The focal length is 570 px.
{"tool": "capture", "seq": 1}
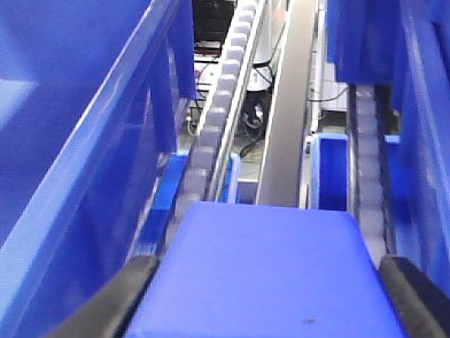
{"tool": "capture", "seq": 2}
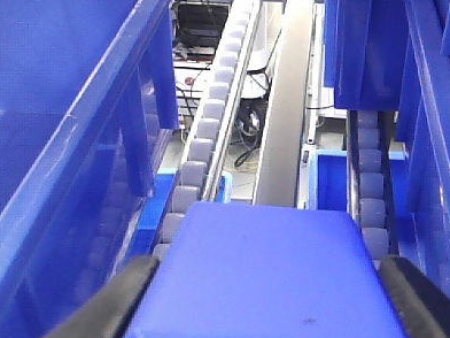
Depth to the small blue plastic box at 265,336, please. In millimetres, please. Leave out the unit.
82
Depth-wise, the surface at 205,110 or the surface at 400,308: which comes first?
surface at 400,308
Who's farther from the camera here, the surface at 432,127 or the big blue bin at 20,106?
big blue bin at 20,106
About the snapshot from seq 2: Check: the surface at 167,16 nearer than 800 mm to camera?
Yes.
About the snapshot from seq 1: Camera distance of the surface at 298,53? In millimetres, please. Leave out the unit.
699
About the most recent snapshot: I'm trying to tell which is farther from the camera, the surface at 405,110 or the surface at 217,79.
surface at 217,79
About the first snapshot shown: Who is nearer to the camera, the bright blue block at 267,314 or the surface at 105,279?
bright blue block at 267,314
